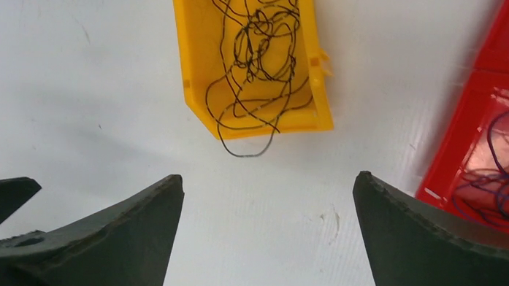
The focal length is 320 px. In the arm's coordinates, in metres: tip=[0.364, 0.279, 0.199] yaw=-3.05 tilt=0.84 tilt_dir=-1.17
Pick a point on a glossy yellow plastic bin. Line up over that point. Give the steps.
Glossy yellow plastic bin: pixel (202, 22)
Spot straight below the gripper: (327, 143)
Error right in the picture ≈ -0.118 m
Error up in the picture ≈ 0.122 m
Picture right, in the arm's axes = (cos(yaw), sin(yaw)) = (cos(-3.05), sin(-3.05)) = (-0.996, -0.091)
Picture up, in the arm's axes = (-sin(yaw), cos(yaw)) = (0.091, -0.996)
Move = error right * picture right + error up * picture up = -0.118 * (-0.996, -0.091) + 0.122 * (0.091, -0.996) = (0.129, -0.111) m
New position = tip + move = (0.364, 0.279) + (0.129, -0.111) = (0.493, 0.168) m
Distance to move = sqrt(0.129^2 + (-0.111)^2) = 0.170 m
Lined up already (within 0.02 m)? 0.170 >= 0.02, so no
